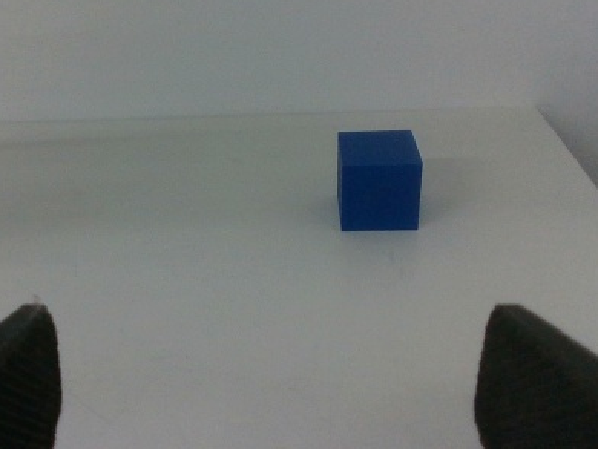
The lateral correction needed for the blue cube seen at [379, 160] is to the right.
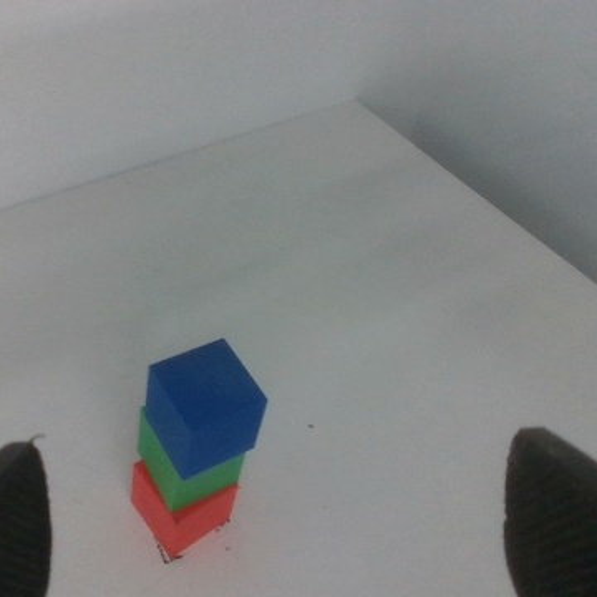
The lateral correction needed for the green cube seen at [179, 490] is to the left.
